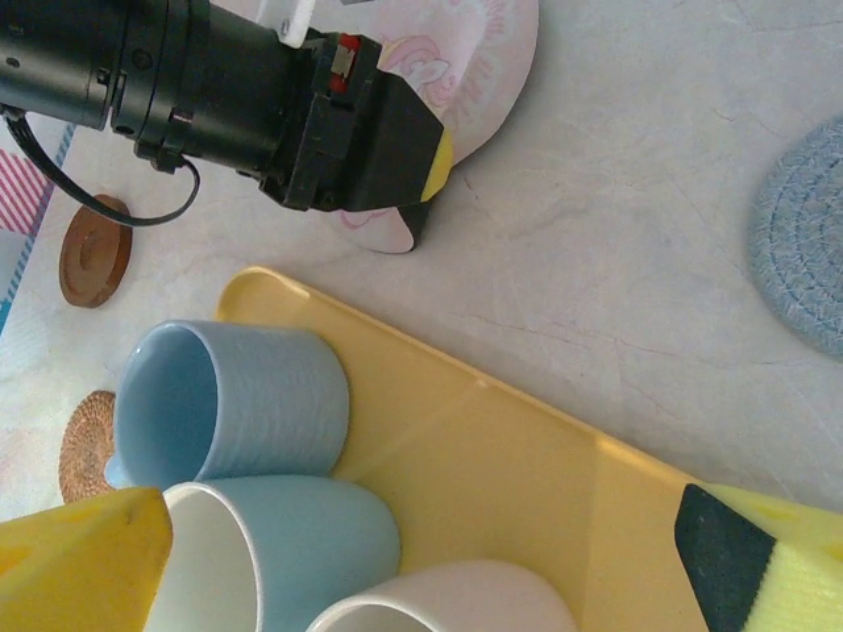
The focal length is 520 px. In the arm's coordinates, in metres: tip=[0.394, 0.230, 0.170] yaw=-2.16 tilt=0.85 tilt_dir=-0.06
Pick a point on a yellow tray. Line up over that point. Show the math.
Yellow tray: at (527, 448)
Going straight down, the gripper lands at: (599, 472)
Error right in the picture ≈ -0.032 m
Error up in the picture ≈ 0.010 m
Picture right, in the arm's axes = (cos(yaw), sin(yaw)) = (cos(-2.16), sin(-2.16)) = (-0.556, -0.831)
Picture up, in the arm's axes = (-sin(yaw), cos(yaw)) = (0.831, -0.556)
Move = error right × picture right + error up × picture up = -0.032 × (-0.556, -0.831) + 0.010 × (0.831, -0.556) = (0.026, 0.021) m
Target = tip + move = (0.394, 0.230) + (0.026, 0.021) = (0.420, 0.251) m
Distance to move = √(0.026² + 0.021²) = 0.033 m
Lined up to begin with (within 0.02 m)? 0.033 ≥ 0.02, so no
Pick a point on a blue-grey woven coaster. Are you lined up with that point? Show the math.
Blue-grey woven coaster: at (806, 237)
Going straight down, the gripper lands at: (599, 472)
Error right in the picture ≈ 0.085 m
Error up in the picture ≈ 0.087 m
Picture right, in the arm's axes = (cos(yaw), sin(yaw)) = (cos(-2.16), sin(-2.16)) = (-0.556, -0.831)
Picture up, in the arm's axes = (-sin(yaw), cos(yaw)) = (0.831, -0.556)
Move = error right × picture right + error up × picture up = 0.085 × (-0.556, -0.831) + 0.087 × (0.831, -0.556) = (0.025, -0.119) m
Target = tip + move = (0.394, 0.230) + (0.025, -0.119) = (0.419, 0.111) m
Distance to move = √(0.025² + (-0.119)²) = 0.122 m
Lined up (within 0.02 m)? 0.122 ≥ 0.02, so no
